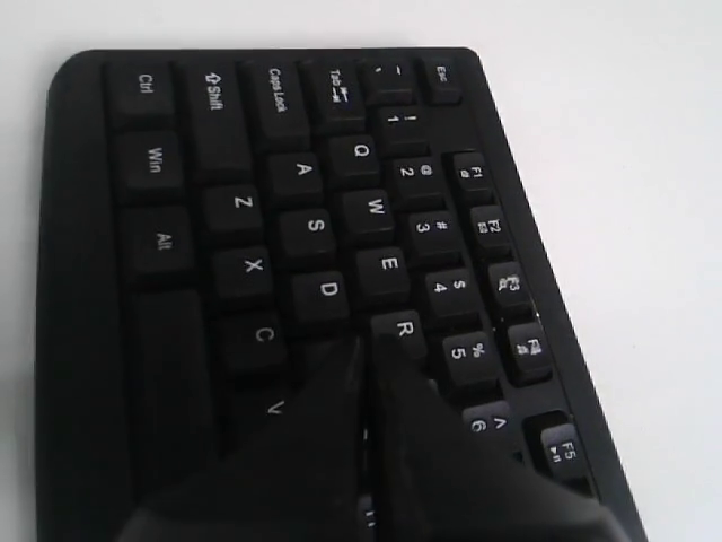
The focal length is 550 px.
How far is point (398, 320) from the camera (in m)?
0.154
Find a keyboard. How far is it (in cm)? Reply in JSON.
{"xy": [225, 203], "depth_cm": 15.4}
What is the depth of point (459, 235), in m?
0.172
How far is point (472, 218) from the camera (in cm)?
17.3
